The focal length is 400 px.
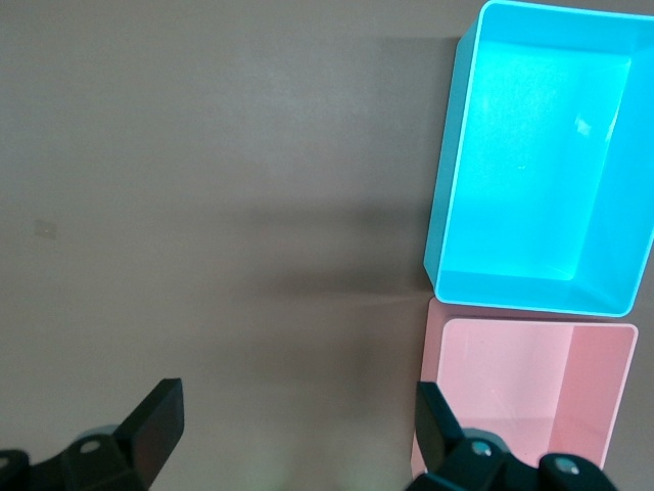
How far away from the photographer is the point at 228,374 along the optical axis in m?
0.592

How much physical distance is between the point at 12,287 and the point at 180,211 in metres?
0.271

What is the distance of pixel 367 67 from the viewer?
0.493m

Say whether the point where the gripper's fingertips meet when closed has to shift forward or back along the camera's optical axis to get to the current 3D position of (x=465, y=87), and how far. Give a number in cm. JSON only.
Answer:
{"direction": "forward", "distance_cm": 25.0}

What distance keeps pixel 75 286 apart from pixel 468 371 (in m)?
0.588

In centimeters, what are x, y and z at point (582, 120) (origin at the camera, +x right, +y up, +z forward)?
(33.1, 16.6, 51.1)

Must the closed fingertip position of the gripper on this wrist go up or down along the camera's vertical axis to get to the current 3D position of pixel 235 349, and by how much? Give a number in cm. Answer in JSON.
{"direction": "down", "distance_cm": 9.1}

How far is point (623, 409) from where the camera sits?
614 millimetres

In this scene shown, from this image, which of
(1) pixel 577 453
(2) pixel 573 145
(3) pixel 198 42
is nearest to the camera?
(3) pixel 198 42

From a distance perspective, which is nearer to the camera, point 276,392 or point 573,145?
point 573,145

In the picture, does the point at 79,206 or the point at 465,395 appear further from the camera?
the point at 465,395

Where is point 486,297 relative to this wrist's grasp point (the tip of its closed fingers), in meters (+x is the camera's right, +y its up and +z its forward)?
(0.205, -0.002, 0.323)

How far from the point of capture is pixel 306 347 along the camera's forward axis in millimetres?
583

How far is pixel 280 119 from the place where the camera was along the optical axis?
0.507 meters

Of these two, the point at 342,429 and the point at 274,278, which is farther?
the point at 342,429

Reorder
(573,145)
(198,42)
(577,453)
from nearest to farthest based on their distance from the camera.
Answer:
(198,42) < (573,145) < (577,453)

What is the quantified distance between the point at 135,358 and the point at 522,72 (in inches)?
26.15

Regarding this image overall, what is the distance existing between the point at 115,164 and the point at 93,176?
36 millimetres

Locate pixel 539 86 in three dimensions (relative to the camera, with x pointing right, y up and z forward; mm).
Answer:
(267, 205, 500)

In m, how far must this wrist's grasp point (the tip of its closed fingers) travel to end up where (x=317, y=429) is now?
0.506

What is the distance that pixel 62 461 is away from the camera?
10.1cm

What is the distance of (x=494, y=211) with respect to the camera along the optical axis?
0.540 m

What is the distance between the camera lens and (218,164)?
0.519 m

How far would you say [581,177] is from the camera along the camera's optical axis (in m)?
0.530

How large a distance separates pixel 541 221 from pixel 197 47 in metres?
0.506

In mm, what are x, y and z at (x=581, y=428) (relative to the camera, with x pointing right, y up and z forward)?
(360, -258, 558)

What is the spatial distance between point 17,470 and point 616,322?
1.898 ft
